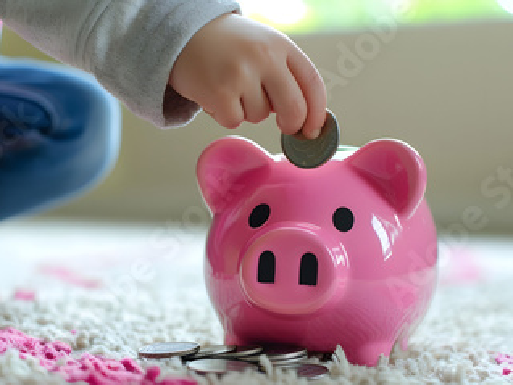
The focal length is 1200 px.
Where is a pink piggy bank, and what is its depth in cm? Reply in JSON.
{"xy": [318, 247], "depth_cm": 50.7}
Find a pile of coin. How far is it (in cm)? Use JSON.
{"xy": [239, 358], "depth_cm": 50.9}
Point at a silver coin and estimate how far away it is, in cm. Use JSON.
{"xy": [220, 366], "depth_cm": 49.8}
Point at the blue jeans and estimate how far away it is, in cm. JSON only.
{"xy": [8, 157], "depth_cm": 76.5}
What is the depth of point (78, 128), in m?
0.778
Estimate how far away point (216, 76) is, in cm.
50.2
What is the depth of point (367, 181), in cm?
53.5
